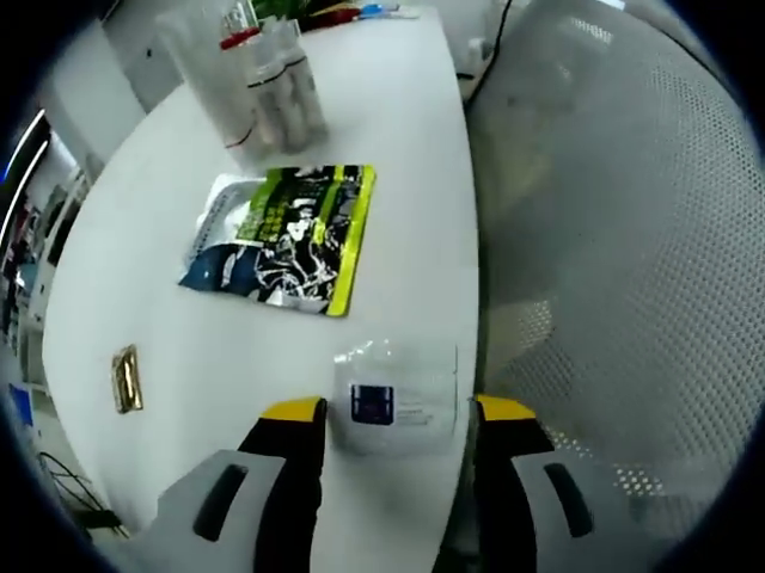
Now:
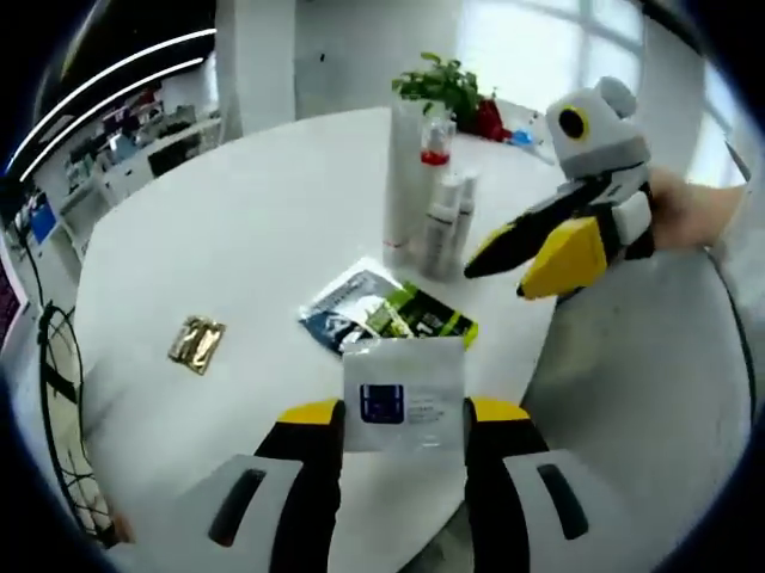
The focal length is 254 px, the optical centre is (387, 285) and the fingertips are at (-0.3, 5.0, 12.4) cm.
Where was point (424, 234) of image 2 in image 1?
[259, 110]
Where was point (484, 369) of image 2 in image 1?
[411, 221]
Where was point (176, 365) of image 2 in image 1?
[125, 415]
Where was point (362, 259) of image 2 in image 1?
[217, 180]
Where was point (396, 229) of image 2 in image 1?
[231, 127]
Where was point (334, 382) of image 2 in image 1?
[239, 331]
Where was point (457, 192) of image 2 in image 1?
[269, 46]
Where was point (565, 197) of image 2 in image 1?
out of view
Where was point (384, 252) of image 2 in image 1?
[235, 158]
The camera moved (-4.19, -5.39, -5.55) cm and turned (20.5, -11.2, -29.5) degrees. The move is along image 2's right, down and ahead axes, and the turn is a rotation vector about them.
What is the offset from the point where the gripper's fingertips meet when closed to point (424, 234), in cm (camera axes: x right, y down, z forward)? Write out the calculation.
Match in image 1: (259, 110)
Lens distortion: too large to triangulate
Estimated depth ≈ 26.7 cm
Right of the camera = (x - centre x) · depth / focal length = (424 - 387) · 26.7 / 254 = 3.9 cm
Down from the camera = (y - centre y) · depth / focal length = (234 - 285) · 26.7 / 254 = -5.4 cm
From the fingertips = (right, down, depth) - fingertips = (3.9, -5.4, 26.7) - (-0.3, 5.0, 12.4) = (4.2, -10.4, 14.3) cm
Would closing now pinch that exact spot? no
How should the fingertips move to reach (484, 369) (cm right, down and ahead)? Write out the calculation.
Match in image 1: (411, 221)
Lens distortion: too large to triangulate
Estimated depth ≈ 22.5 cm
Right of the camera ≈ 9.4 cm
Down from the camera ≈ 8.2 cm
From the fingertips = (right, down, depth) - fingertips = (9.4, 8.2, 22.5) - (-0.3, 5.0, 12.4) = (9.7, 3.2, 10.1) cm
Would closing now pinch that exact spot? no
